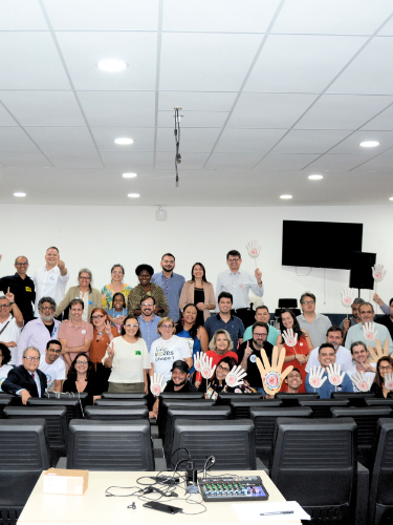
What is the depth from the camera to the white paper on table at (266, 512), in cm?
231.4
